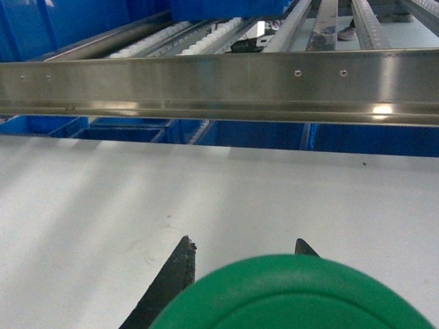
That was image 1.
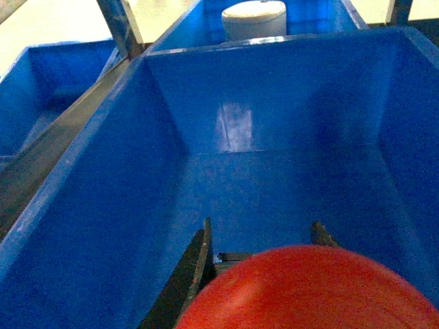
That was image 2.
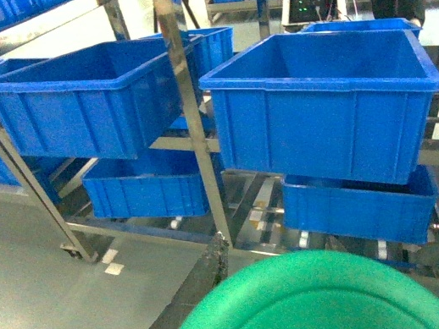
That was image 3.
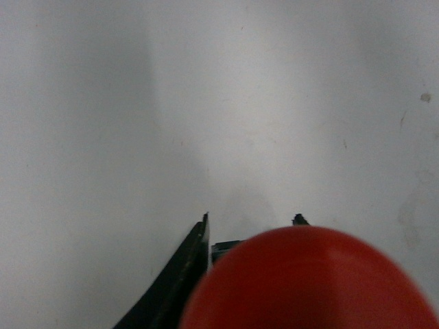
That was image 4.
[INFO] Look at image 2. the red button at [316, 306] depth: 59 mm
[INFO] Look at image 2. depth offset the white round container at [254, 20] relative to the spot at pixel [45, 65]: -409 mm
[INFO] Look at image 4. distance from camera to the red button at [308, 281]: 59 mm
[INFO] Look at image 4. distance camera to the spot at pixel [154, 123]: 117 mm
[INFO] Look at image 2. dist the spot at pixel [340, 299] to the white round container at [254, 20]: 726 mm
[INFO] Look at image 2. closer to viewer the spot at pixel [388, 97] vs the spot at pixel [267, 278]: the spot at pixel [267, 278]
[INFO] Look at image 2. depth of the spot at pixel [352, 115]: 463 mm
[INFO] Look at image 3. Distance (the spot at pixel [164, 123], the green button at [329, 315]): 780 mm
